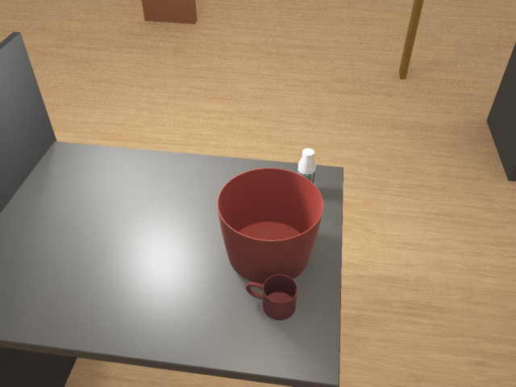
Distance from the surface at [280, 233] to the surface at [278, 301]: 21 cm
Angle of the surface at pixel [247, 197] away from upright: 6 deg
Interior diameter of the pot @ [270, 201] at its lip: 23 cm
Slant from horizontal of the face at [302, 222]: 82 deg
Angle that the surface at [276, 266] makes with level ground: 83 deg
